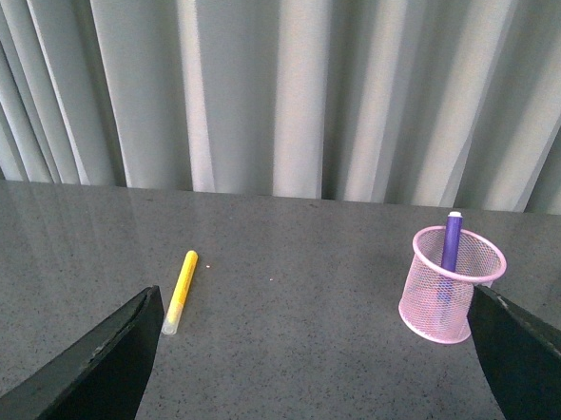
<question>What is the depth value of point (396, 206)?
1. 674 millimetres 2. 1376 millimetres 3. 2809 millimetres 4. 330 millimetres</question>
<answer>1</answer>
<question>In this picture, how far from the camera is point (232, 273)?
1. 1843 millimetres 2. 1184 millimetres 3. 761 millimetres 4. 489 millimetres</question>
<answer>4</answer>
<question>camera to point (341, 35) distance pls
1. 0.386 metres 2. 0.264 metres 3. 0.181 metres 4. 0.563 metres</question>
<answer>4</answer>
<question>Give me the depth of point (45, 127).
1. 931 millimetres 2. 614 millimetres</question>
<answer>2</answer>
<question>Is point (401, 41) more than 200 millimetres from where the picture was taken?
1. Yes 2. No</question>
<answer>1</answer>
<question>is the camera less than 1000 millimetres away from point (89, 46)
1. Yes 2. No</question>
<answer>1</answer>
